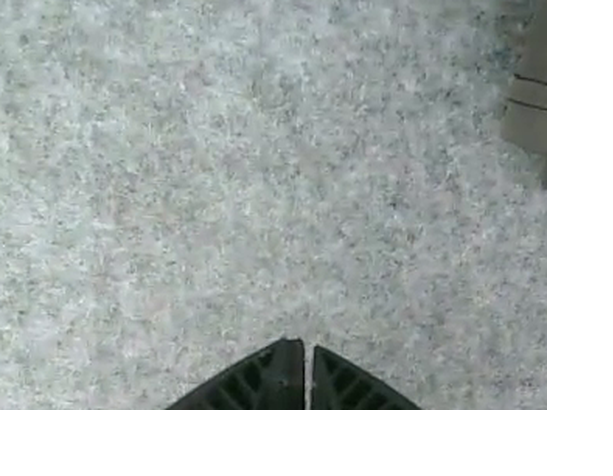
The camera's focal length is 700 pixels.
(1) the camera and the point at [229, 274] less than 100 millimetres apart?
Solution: nope
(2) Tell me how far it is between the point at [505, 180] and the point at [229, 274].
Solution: roughly 97 millimetres
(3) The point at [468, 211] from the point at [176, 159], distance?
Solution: roughly 96 millimetres
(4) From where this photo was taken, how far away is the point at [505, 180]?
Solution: roughly 221 millimetres
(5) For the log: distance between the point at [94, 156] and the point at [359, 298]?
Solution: roughly 98 millimetres
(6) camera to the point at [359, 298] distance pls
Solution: roughly 237 millimetres
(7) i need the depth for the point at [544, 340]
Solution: roughly 233 millimetres
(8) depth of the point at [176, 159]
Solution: roughly 232 millimetres
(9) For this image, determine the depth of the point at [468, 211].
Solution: roughly 225 millimetres
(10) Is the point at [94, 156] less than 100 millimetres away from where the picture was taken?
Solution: nope
